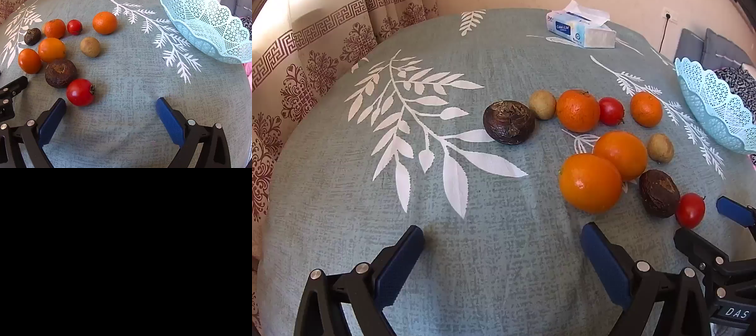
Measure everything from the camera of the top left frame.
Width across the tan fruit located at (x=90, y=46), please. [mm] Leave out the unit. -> 28
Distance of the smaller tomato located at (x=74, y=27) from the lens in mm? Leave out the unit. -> 165
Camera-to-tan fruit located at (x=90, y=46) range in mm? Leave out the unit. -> 133
